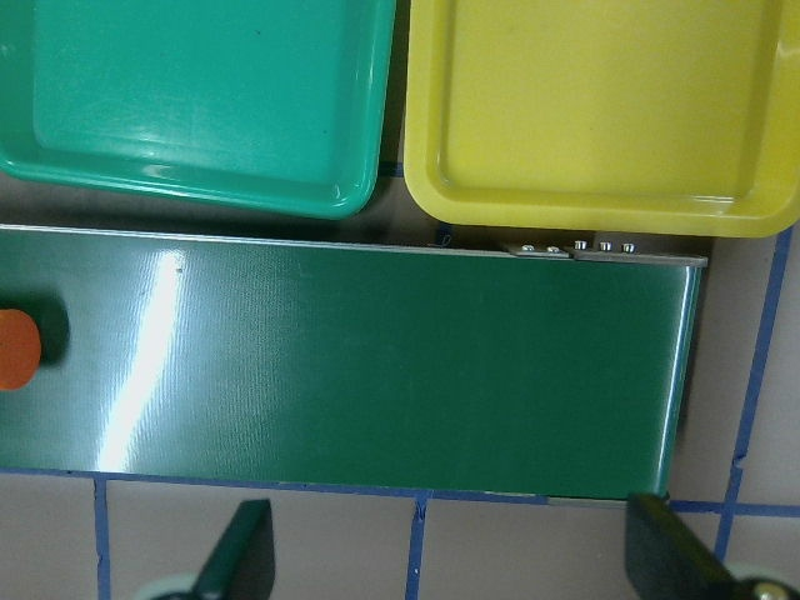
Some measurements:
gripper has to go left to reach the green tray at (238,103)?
Yes
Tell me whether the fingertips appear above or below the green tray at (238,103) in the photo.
Below
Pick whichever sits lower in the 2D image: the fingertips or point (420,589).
Point (420,589)
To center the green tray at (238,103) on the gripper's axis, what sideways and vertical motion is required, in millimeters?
left 122, then up 167
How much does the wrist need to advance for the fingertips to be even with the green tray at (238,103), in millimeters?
239
